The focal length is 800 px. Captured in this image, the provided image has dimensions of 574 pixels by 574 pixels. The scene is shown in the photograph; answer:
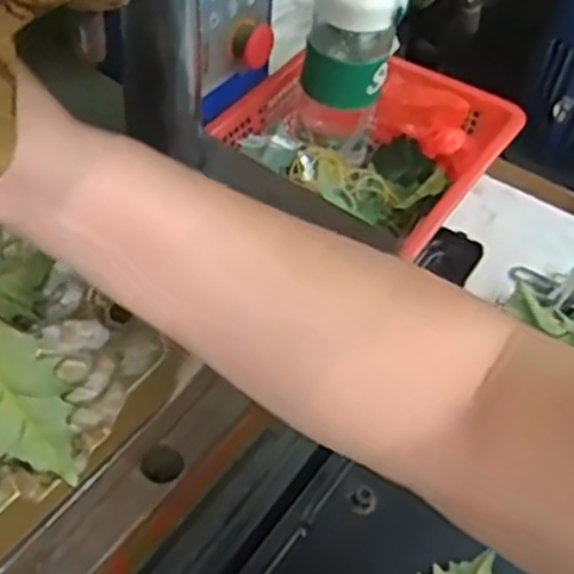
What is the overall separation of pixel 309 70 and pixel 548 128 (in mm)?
640

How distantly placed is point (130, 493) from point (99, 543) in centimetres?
2.7

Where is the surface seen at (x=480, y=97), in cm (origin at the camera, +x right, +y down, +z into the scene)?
(18.2, -17.9, 75.7)

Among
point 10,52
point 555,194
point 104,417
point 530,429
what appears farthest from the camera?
point 555,194

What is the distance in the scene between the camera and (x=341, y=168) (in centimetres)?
73.2

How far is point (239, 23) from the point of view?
0.691m

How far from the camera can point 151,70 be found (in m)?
0.469

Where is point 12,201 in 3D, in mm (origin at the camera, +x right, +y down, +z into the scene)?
(-100, -31, 285)

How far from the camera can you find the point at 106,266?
304 millimetres

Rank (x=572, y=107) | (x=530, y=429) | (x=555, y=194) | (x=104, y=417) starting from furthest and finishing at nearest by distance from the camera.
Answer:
1. (x=572, y=107)
2. (x=555, y=194)
3. (x=104, y=417)
4. (x=530, y=429)

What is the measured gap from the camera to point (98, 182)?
0.944 feet

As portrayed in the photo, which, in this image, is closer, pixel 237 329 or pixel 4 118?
pixel 4 118

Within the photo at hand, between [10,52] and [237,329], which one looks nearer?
[10,52]

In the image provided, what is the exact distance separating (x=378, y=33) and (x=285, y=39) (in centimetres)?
57.7

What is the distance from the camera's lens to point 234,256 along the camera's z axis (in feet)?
1.012

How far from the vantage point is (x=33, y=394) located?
1.183 feet

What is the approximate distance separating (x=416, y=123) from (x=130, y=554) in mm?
481

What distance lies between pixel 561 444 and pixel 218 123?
522 mm

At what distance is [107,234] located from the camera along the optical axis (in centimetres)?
29.7

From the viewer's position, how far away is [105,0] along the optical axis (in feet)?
0.784

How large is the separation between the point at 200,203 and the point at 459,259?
0.460 meters

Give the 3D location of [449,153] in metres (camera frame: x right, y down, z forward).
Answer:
(0.154, -0.127, 0.764)
